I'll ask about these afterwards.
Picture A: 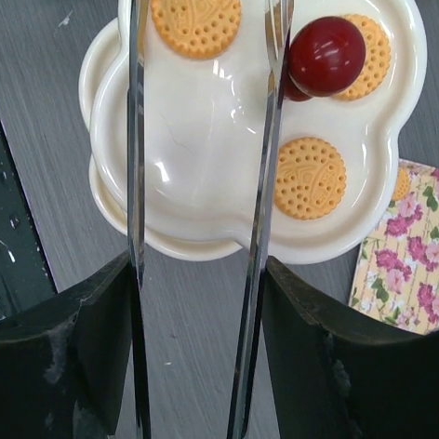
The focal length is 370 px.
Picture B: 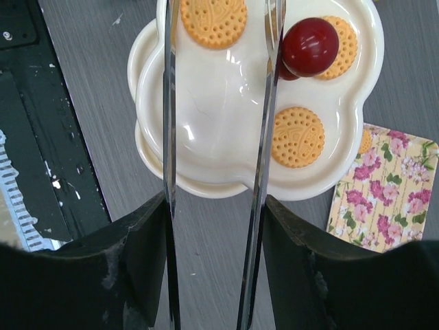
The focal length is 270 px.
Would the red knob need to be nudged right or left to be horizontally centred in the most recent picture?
Left
